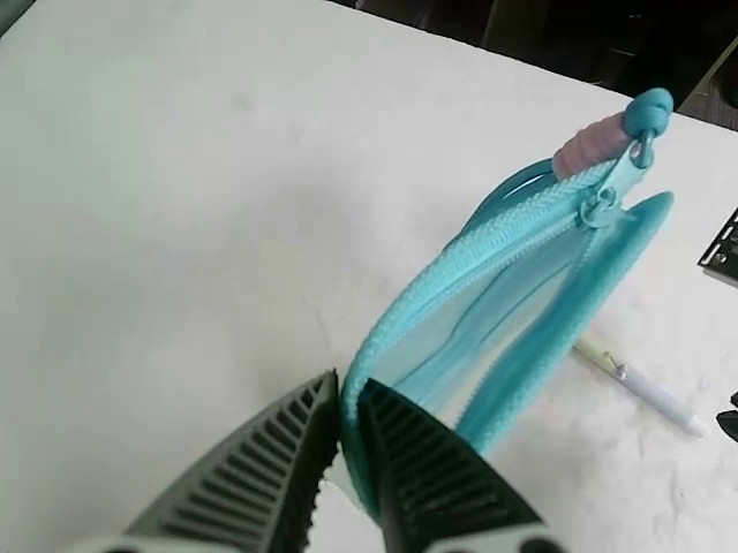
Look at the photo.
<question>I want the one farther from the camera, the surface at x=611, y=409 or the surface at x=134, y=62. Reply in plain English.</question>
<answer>Given the surface at x=611, y=409 and the surface at x=134, y=62, the farther one from the lens is the surface at x=134, y=62.</answer>
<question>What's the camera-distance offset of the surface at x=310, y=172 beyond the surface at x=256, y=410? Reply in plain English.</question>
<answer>Along the depth axis, the surface at x=310, y=172 lies beyond the surface at x=256, y=410 by 7.6 centimetres.</answer>
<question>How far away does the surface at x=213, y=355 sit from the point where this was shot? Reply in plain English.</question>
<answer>The distance from the camera to the surface at x=213, y=355 is 34.4 centimetres.</answer>
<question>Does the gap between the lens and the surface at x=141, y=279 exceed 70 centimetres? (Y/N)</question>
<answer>N</answer>
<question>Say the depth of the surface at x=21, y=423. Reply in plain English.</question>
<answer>The surface at x=21, y=423 is at a depth of 32.3 centimetres.</answer>
